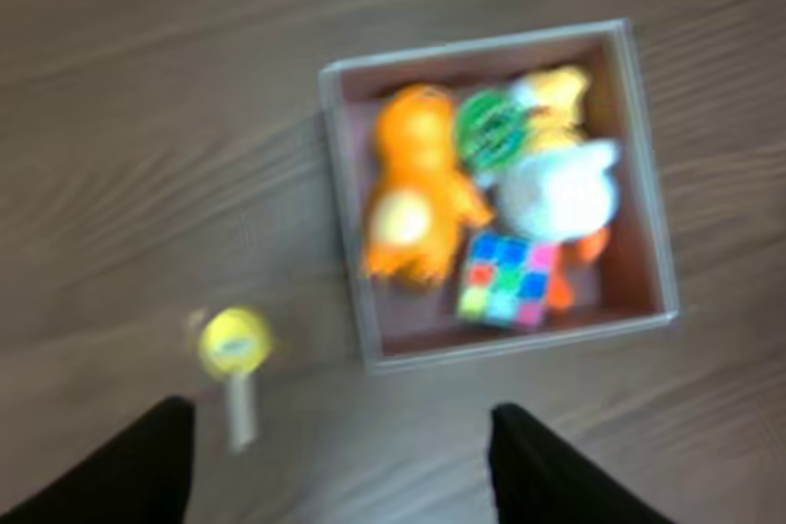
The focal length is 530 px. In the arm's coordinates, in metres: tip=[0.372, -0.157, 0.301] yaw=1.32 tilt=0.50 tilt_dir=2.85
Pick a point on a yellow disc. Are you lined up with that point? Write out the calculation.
Yellow disc: at (237, 337)
Where the gripper would land: (335, 294)
Offset right in the image ≈ -0.074 m
Offset up in the image ≈ -0.032 m
Image right, in the arm's axes = (cos(yaw), sin(yaw)) = (cos(1.32), sin(1.32)) = (0.248, 0.969)
Image up, in the arm's axes = (-sin(yaw), cos(yaw)) = (-0.969, 0.248)
Move = offset right · image right + offset up · image up = -0.074 · (0.248, 0.969) + (-0.032) · (-0.969, 0.248) = (0.013, -0.080) m
New position = tip + move = (0.372, -0.157) + (0.013, -0.080) = (0.385, -0.237) m
Length of the move = √(0.013² + (-0.080)²) = 0.081 m
Lined up (within 0.02 m)? 0.081 ≥ 0.02, so no
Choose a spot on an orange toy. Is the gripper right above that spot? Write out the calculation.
Orange toy: at (427, 200)
Where the gripper would land: (335, 294)
Offset right in the image ≈ 0.061 m
Offset up in the image ≈ 0.068 m
Image right, in the arm's axes = (cos(yaw), sin(yaw)) = (cos(1.32), sin(1.32)) = (0.248, 0.969)
Image up, in the arm's axes = (-sin(yaw), cos(yaw)) = (-0.969, 0.248)
Move = offset right · image right + offset up · image up = 0.061 · (0.248, 0.969) + 0.068 · (-0.969, 0.248) = (-0.051, 0.076) m
New position = tip + move = (0.372, -0.157) + (-0.051, 0.076) = (0.321, -0.081) m
Length of the move = √((-0.051)² + 0.076²) = 0.092 m
Lined up (within 0.02 m)? 0.092 ≥ 0.02, so no
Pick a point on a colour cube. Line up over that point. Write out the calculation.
Colour cube: at (509, 263)
Where the gripper would land: (335, 294)
Offset right in the image ≈ 0.118 m
Offset up in the image ≈ 0.026 m
Image right, in the arm's axes = (cos(yaw), sin(yaw)) = (cos(1.32), sin(1.32)) = (0.248, 0.969)
Image up, in the arm's axes = (-sin(yaw), cos(yaw)) = (-0.969, 0.248)
Move = offset right · image right + offset up · image up = 0.118 · (0.248, 0.969) + 0.026 · (-0.969, 0.248) = (0.004, 0.121) m
New position = tip + move = (0.372, -0.157) + (0.004, 0.121) = (0.376, -0.036) m
Length of the move = √(0.004² + 0.121²) = 0.121 m
Already lined up (within 0.02 m)? 0.121 ≥ 0.02, so no
